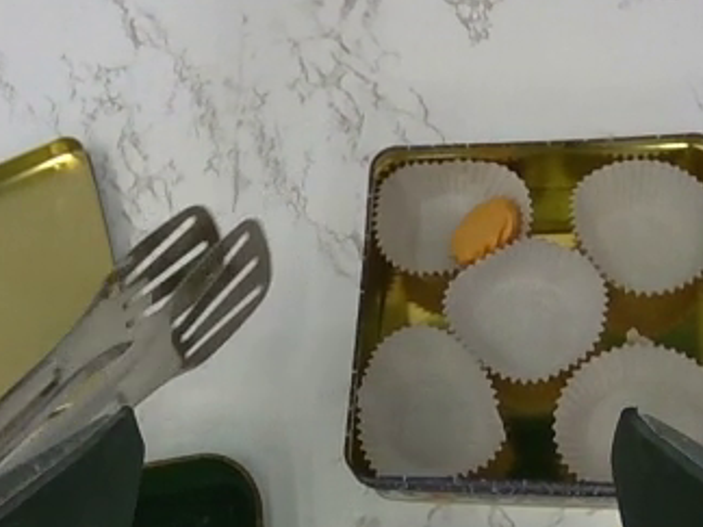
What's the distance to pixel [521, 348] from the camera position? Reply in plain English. In camera coordinates, pixel [521, 348] has a depth of 39.6cm.
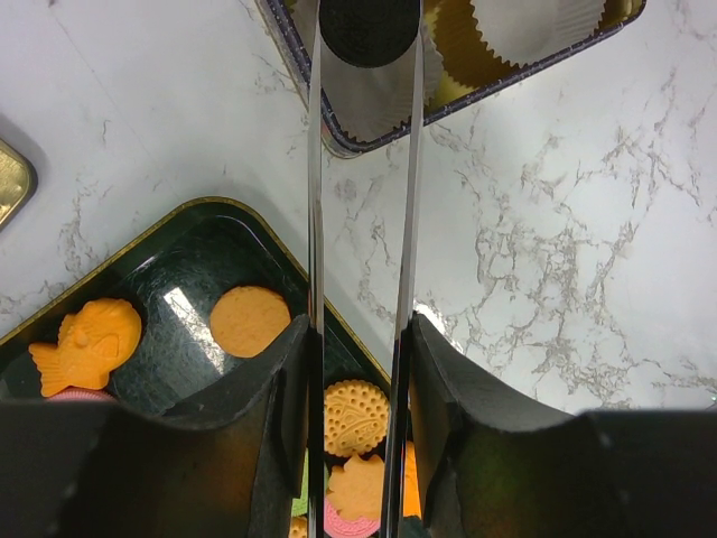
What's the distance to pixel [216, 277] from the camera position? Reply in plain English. In camera coordinates, pixel [216, 277] has a depth of 24.2cm.
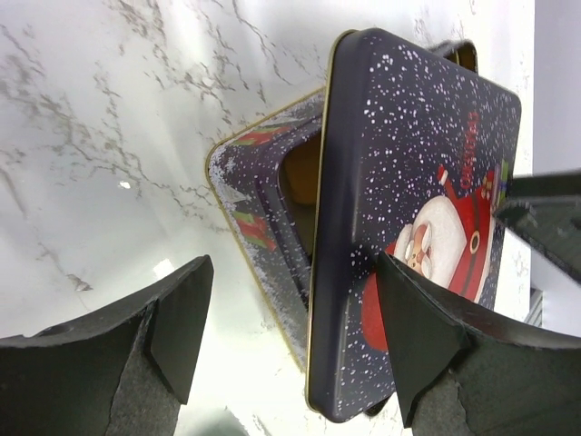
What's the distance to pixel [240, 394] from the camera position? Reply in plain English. In camera coordinates, pixel [240, 394] has a depth of 20.7cm.
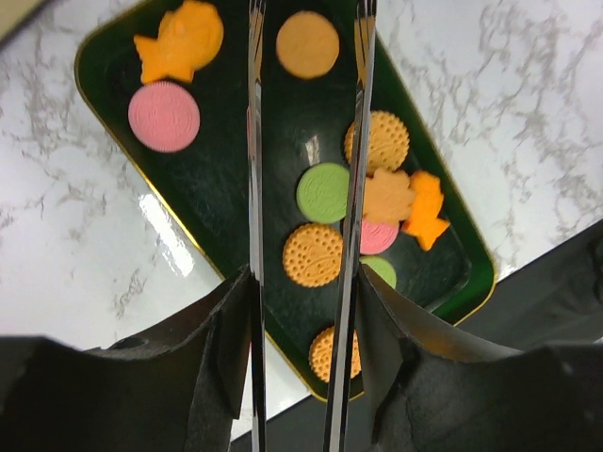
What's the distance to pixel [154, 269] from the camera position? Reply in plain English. In camera coordinates, pixel [154, 269] has a depth of 26.9cm.
